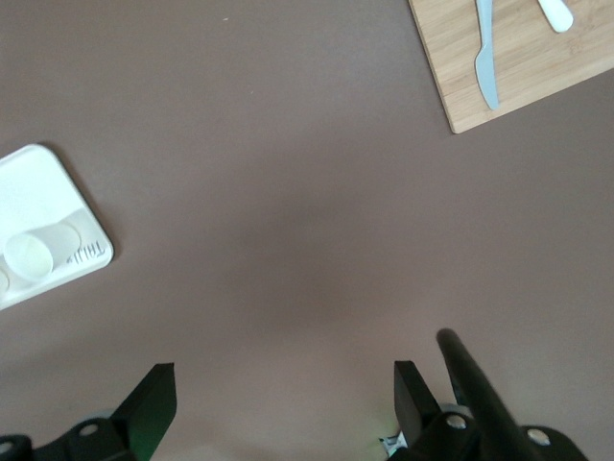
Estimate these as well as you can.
### Less than 29 centimetres from the camera: is that where pixel (281, 296) is? True or false?
false

### I'd like the distance from the camera to pixel (164, 99).
~54 centimetres

### what depth is pixel (547, 292) at
~60 centimetres

